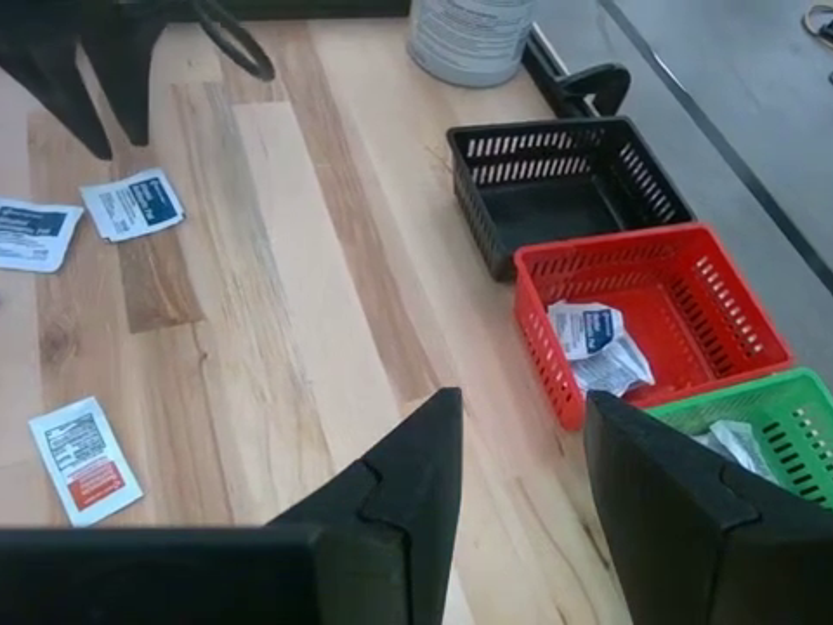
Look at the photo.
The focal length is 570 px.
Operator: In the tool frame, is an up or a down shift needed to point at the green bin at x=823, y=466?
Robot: down
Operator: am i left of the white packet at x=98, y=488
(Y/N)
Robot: N
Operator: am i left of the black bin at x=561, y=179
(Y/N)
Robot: Y
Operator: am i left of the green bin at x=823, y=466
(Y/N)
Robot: Y
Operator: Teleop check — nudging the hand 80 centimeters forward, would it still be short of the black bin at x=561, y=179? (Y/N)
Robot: N
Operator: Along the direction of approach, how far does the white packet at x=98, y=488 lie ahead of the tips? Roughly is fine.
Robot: about 13 centimeters
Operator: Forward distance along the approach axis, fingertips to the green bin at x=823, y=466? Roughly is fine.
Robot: about 19 centimeters
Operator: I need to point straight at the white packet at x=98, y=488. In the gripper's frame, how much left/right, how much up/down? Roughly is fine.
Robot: left 19 centimeters, then down 12 centimeters
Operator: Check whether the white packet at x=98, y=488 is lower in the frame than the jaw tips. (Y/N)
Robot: Y
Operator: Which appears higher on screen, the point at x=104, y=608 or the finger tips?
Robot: the finger tips
